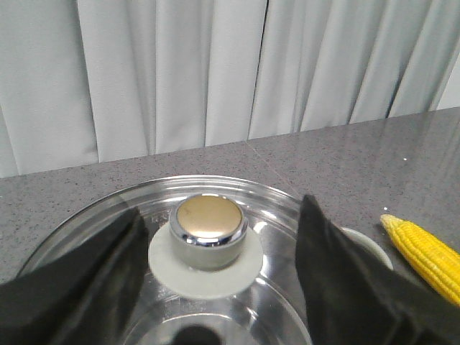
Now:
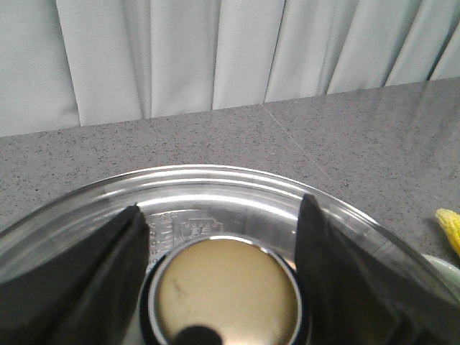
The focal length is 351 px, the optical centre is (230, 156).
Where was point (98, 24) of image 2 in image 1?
[117, 83]
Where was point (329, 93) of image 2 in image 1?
[302, 130]
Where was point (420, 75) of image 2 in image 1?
[378, 114]
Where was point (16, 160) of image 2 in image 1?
[50, 190]
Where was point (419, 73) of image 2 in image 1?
[377, 112]
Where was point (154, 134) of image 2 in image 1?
[158, 166]
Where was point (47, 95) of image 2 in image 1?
[74, 139]
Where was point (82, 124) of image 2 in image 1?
[100, 161]
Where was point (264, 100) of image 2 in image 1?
[248, 138]
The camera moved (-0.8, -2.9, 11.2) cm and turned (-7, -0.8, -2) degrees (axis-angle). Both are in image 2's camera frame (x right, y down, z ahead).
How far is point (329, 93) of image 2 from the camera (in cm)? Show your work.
Match in image 1: (302, 130)
Lens distortion: small
Without the rotation = (302, 130) rotated by (7, 0.8, 2) degrees = (310, 89)
Parallax in x = 310 - 329 = -19 px
Pixels from centre = 310 - 230 = 80 px
Depth = (focal length * move right - pixels from centre * move ahead) / parallax = (351 * (-0.8) - 80 * 11.2) / (-19) = (-280.8 - 896) / (-19) = -1176.8 / (-19) = 61.9 cm
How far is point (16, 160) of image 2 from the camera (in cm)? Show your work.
Match in image 1: (50, 190)
Lens distortion: small
Without the rotation = (50, 190) rotated by (7, 0.8, 2) degrees = (56, 141)
Parallax in x = 56 - 16 = 40 px
Pixels from centre = 56 - 230 = -174 px
Depth = (focal length * move right - pixels from centre * move ahead) / parallax = (351 * (-0.8) - (-174) * 11.2) / 40 = (-280.8 - (-1948.8)) / 40 = 1668 / 40 = 41.7 cm
